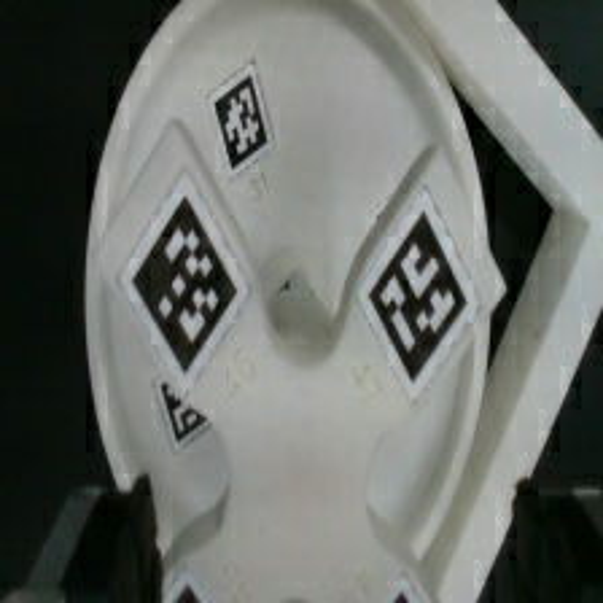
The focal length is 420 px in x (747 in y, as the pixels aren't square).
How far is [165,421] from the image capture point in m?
0.227

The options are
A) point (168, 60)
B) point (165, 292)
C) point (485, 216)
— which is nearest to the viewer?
point (165, 292)

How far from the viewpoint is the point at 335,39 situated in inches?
8.16

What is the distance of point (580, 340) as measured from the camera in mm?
209

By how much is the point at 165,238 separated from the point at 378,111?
0.444 ft

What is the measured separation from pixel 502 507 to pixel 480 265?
0.437 ft

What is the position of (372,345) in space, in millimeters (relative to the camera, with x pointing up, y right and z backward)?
(-8, 18, -116)

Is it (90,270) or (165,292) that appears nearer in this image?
(165,292)

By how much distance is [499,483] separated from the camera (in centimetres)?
21.7

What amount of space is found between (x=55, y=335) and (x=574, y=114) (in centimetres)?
26.2

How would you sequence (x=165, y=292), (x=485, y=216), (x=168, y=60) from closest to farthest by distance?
(x=165, y=292)
(x=168, y=60)
(x=485, y=216)

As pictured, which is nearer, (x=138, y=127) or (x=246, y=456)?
(x=246, y=456)

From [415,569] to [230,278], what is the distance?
0.238ft

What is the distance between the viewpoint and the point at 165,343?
11.1 centimetres

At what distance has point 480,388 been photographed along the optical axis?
22.2 cm

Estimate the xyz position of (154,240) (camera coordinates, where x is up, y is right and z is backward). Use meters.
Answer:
(0.008, -0.038, -0.108)

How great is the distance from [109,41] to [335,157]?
0.114m

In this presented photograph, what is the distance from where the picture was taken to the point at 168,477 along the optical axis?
0.230m

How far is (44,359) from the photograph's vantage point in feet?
0.735

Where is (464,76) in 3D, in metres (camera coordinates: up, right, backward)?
(0.058, 0.074, -0.199)

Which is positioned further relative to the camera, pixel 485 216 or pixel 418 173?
pixel 485 216

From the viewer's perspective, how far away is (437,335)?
4.59 inches

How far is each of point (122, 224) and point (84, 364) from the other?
14.2 cm
